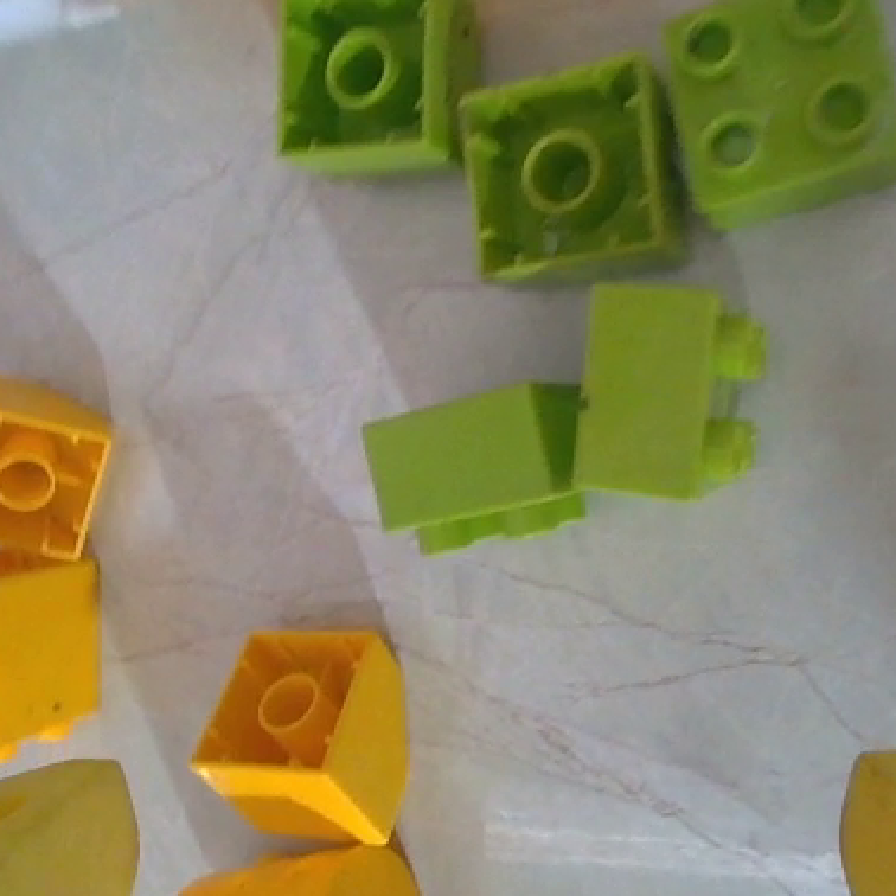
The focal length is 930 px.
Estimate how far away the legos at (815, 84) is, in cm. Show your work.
Physical size ≈ 3.2 cm
Edges: (674, 120), (894, 65)
Size in pixels = √((894 - 674)² + (120 - 65)²) = 227 px
Depth = focal length · physical size / size in pixels = 930 · 3.2 / 227 = 13.1 cm
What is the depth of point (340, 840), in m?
0.186
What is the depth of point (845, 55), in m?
0.136
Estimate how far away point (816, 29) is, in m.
0.134
